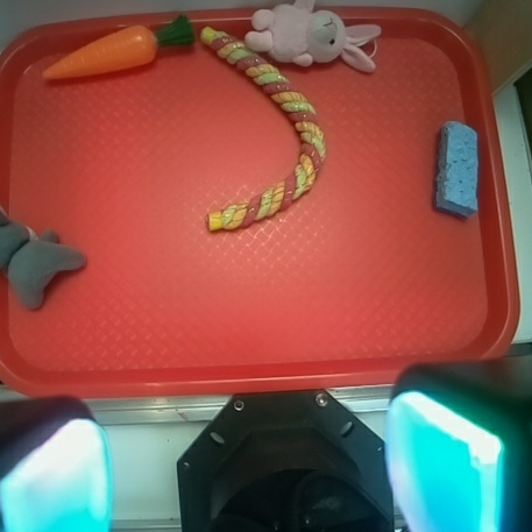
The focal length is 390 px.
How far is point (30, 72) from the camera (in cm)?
30.4
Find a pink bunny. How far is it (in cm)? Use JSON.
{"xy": [312, 33], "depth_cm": 28.1}
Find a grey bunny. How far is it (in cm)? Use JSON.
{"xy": [21, 256], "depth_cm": 26.9}
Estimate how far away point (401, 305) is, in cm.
29.6
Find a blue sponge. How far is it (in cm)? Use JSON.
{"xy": [458, 169], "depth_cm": 29.3}
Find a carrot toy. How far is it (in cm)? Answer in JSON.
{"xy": [108, 51], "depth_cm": 28.8}
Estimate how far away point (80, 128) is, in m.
0.301
